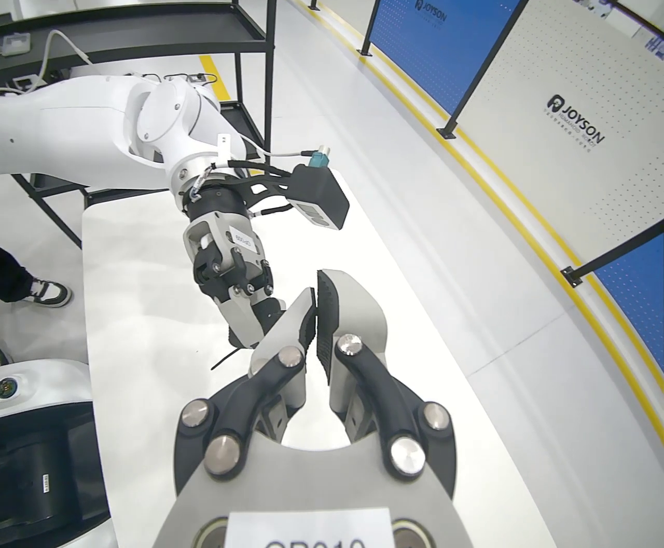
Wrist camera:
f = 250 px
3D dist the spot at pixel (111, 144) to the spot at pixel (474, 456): 65 centimetres
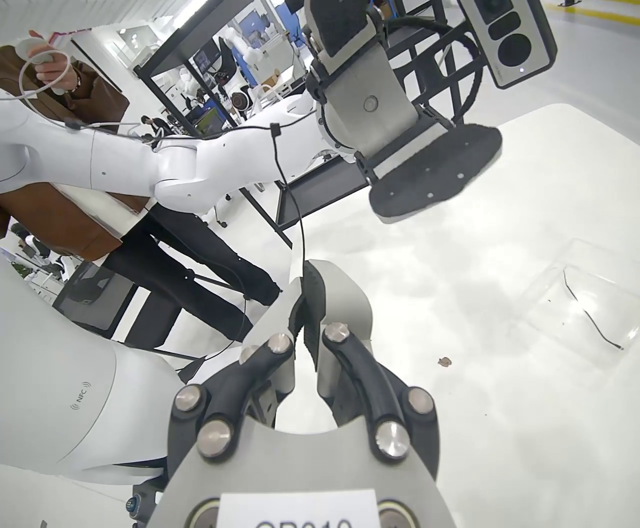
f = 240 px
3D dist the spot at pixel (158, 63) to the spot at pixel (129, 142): 46 centimetres
